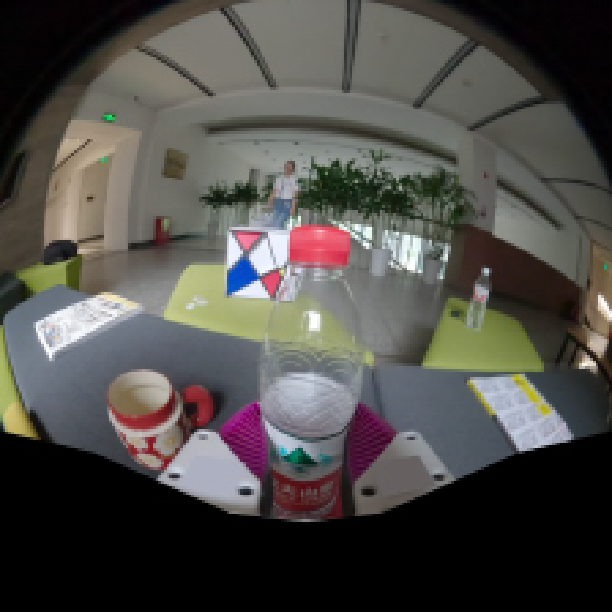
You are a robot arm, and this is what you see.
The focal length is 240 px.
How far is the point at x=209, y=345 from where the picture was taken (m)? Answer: Looks like 0.454 meters.
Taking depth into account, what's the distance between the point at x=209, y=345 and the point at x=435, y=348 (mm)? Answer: It's about 568 millimeters.
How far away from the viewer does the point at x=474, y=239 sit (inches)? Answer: It's about 128.9 inches away.
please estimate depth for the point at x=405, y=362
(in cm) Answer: The camera is 125.7 centimeters from the point at x=405, y=362.
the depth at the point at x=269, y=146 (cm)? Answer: About 579.0 centimeters.
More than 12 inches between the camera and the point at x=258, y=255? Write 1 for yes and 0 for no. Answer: 1
